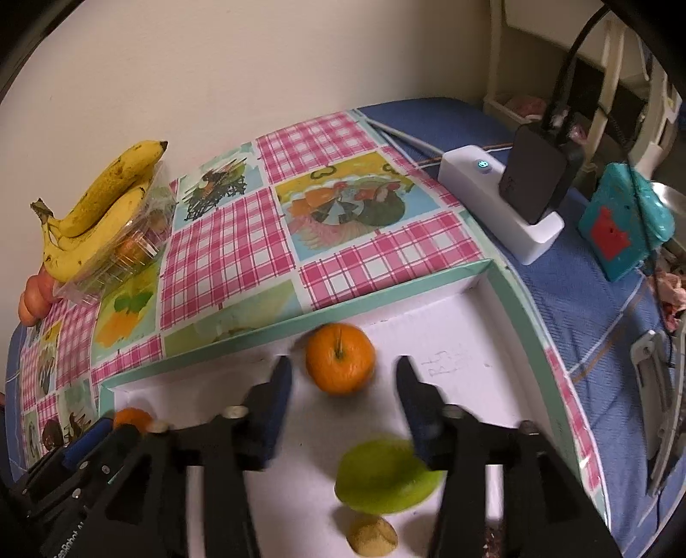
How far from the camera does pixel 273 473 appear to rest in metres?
0.121

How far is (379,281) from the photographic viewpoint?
0.165m

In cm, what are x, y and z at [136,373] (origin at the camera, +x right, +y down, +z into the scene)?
(-14.3, 5.5, 13.6)

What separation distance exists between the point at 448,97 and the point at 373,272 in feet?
1.252

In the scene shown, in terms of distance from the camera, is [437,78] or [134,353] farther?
[437,78]

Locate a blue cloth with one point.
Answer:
(579,301)

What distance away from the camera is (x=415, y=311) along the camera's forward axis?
6.04 inches

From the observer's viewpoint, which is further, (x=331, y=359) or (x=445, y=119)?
(x=445, y=119)

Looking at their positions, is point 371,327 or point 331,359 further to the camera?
point 371,327

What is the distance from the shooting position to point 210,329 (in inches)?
6.53

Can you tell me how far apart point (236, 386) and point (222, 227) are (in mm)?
148

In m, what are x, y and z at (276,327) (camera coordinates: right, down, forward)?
(-0.034, 0.017, 0.135)

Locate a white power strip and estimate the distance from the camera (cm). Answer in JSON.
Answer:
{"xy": [497, 206], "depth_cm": 16.2}

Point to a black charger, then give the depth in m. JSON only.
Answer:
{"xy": [536, 172], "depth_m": 0.118}

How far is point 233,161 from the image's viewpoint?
27.7 centimetres

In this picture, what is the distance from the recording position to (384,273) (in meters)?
0.167

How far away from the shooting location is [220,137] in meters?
0.279

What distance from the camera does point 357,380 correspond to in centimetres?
12.2

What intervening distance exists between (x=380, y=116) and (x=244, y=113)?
17.9 centimetres

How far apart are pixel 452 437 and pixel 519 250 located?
160mm
